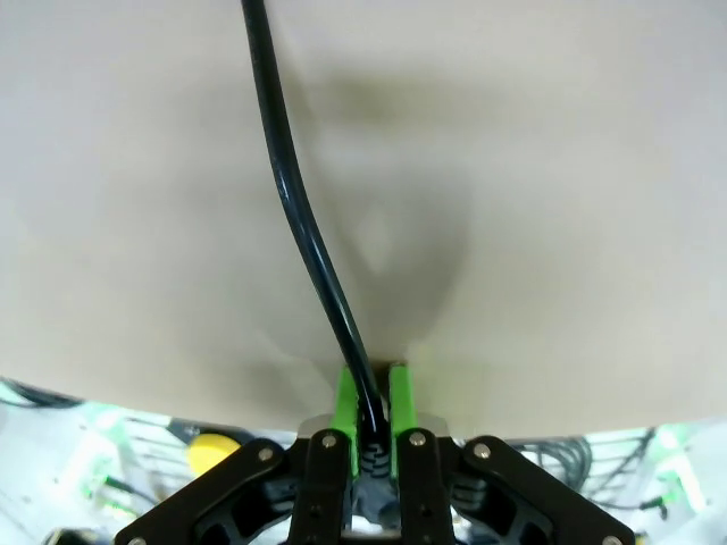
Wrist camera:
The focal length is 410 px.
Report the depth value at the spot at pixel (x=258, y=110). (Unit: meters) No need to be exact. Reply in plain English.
Relative to the camera, the spot at pixel (x=258, y=110) sits at a depth of 0.12m.
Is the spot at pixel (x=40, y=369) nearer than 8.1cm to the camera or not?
no
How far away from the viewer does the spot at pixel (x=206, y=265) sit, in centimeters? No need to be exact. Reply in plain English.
The spot at pixel (x=206, y=265) appears at a camera distance of 14cm.
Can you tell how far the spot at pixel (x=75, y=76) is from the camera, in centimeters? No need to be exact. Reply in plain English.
The spot at pixel (x=75, y=76) lies at roughly 11cm from the camera.
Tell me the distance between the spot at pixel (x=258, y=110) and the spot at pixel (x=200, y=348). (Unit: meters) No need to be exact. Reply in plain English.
Measured in 3D, the distance from the spot at pixel (x=258, y=110) to the spot at pixel (x=200, y=348) is 0.10m.
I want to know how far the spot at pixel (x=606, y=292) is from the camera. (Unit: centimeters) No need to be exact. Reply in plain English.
The distance from the camera to the spot at pixel (x=606, y=292) is 14cm.
